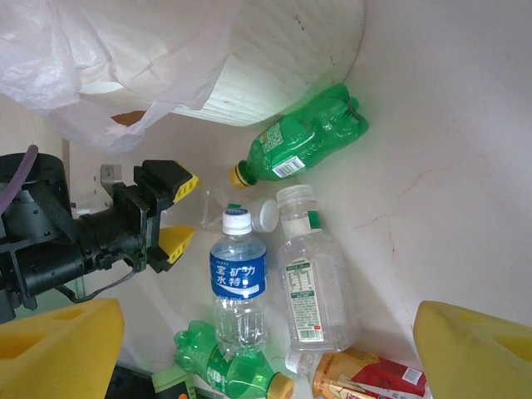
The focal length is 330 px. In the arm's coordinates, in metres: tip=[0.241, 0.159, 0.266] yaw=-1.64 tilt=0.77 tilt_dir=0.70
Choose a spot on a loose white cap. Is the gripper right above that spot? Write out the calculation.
Loose white cap: at (268, 214)
Where the gripper would land: (420, 249)
Offset right in the picture ≈ -0.161 m
Offset up in the picture ≈ 0.034 m
Picture right, in the arm's axes = (cos(yaw), sin(yaw)) = (cos(-1.64), sin(-1.64)) = (-0.069, -0.998)
Picture up, in the arm's axes = (-sin(yaw), cos(yaw)) = (0.998, -0.069)
Move = offset right · picture right + offset up · picture up = -0.161 · (-0.069, -0.998) + 0.034 · (0.998, -0.069) = (0.045, 0.158) m
New position = tip + move = (0.241, 0.159) + (0.045, 0.158) = (0.286, 0.317) m
Distance to move = √(0.045² + 0.158²) = 0.164 m
Lined up (within 0.02 m)? 0.164 ≥ 0.02, so no
